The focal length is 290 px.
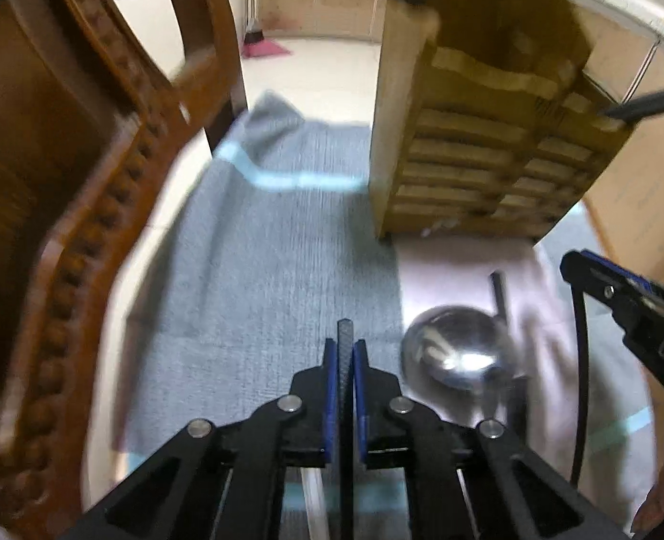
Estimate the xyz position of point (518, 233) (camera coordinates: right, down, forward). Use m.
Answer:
(0.136, -0.028, 0.182)

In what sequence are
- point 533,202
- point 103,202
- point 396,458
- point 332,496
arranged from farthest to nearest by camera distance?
point 533,202, point 332,496, point 103,202, point 396,458

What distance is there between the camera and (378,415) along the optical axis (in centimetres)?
7.3

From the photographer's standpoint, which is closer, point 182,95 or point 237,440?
point 237,440

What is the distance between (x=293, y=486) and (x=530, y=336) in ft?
0.55

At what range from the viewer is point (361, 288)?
0.572ft

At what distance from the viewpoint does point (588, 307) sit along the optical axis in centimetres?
16.4

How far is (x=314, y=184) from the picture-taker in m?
0.21

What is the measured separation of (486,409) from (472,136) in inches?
5.65

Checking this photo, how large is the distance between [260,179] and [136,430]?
0.610 feet

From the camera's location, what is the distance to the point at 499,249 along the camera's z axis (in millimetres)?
189

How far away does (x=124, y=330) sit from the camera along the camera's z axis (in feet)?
0.44

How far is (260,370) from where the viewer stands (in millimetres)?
147

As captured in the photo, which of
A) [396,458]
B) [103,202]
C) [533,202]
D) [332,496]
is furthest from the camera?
[533,202]

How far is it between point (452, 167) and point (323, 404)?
12.0 cm

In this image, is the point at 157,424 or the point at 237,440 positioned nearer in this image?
the point at 237,440

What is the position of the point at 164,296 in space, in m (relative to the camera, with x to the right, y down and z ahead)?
(-0.098, 0.015, 0.151)

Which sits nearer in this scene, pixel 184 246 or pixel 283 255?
pixel 184 246

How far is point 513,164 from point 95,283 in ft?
0.64

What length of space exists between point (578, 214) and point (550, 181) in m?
0.13

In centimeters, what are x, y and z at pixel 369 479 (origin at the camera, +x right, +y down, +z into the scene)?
(1.8, 10.6, 12.0)

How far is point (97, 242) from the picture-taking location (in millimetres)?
84

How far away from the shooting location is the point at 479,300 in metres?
0.17
